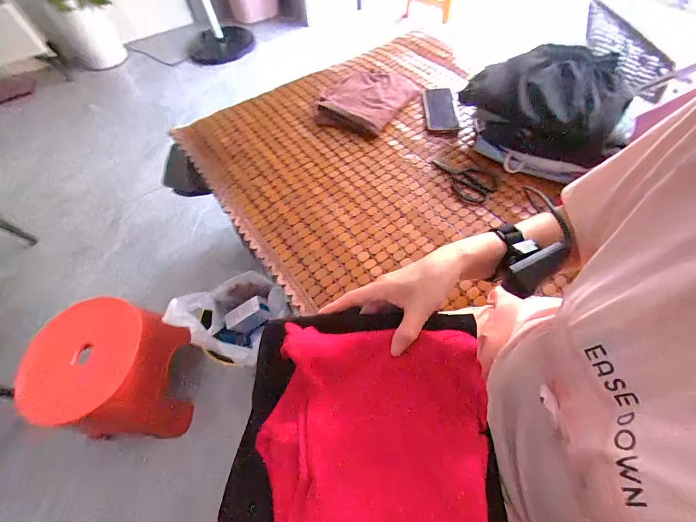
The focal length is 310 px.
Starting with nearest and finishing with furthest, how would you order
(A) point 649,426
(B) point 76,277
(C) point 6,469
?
(A) point 649,426
(C) point 6,469
(B) point 76,277

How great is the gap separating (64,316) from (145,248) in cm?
51.4

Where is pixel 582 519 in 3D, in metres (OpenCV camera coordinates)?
(0.189, 0.209, 0.250)

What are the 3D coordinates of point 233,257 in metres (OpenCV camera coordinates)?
(-0.483, -0.017, 1.310)

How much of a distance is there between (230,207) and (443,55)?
0.74 m

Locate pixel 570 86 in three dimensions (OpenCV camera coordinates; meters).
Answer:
(0.438, -0.344, 0.609)

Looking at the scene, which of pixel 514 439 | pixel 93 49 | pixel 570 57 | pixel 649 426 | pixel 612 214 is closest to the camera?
pixel 649 426

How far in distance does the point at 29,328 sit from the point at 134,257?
15.50 inches

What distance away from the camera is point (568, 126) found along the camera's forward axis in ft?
2.09

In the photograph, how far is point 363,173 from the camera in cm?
69.4

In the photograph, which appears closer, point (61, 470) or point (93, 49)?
point (61, 470)

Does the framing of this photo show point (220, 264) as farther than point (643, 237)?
Yes

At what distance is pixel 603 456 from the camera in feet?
0.69

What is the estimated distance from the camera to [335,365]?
1.062ft

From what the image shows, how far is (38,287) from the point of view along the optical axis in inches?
44.15

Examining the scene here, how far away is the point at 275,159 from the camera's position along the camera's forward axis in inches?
28.03

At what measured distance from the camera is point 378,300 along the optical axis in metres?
0.33

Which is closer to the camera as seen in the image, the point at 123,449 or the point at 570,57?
the point at 570,57

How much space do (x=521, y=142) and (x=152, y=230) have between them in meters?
1.22

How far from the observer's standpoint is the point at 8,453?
2.447ft

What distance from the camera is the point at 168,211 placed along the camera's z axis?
114.1 centimetres

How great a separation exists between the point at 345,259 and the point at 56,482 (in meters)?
0.92

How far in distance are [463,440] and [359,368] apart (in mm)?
118
